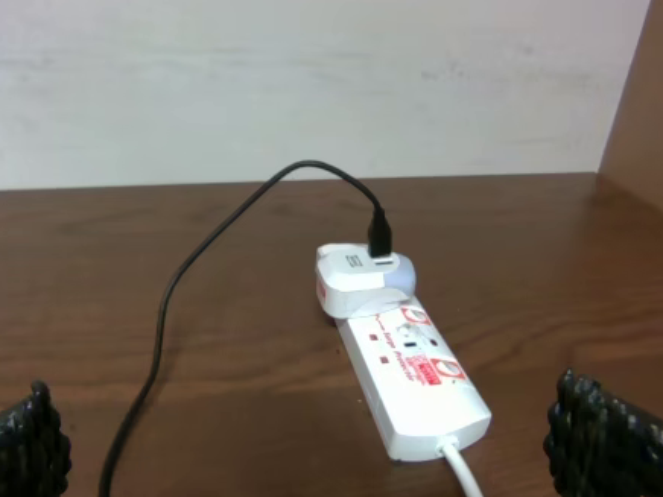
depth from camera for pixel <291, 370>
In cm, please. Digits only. 33.7
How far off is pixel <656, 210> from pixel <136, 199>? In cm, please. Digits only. 61.7
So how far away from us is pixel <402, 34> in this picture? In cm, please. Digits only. 57.0
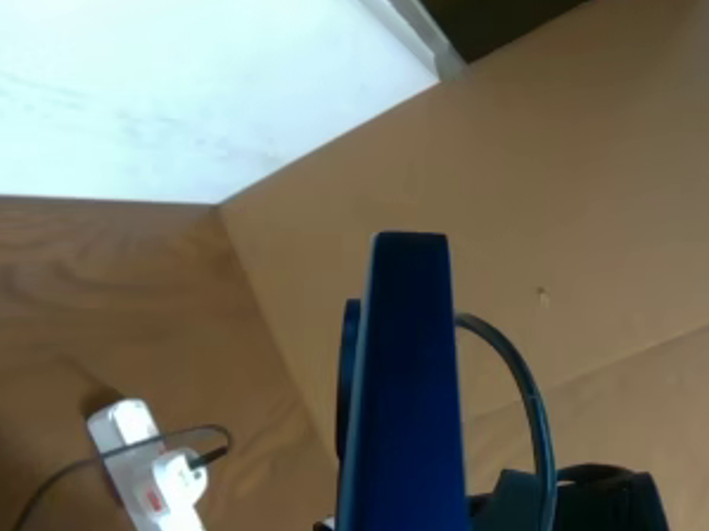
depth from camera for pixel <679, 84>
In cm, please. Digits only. 86.7
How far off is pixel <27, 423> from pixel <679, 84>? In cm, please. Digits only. 75.0
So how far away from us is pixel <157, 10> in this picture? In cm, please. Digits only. 51.2
